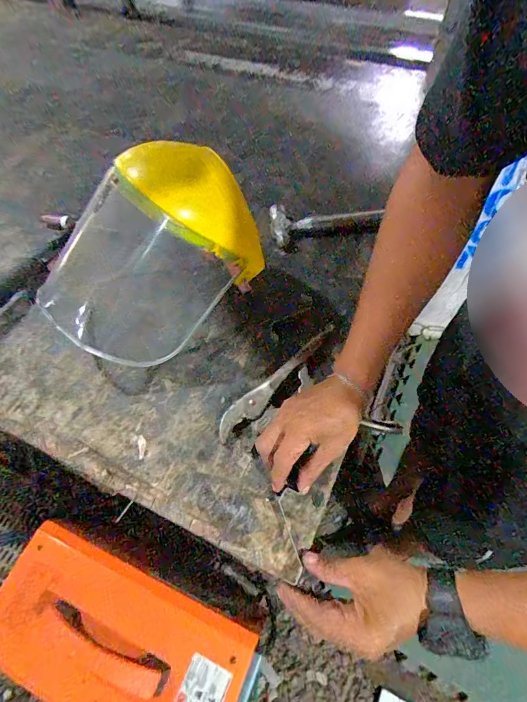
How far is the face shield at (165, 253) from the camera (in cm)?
47.4
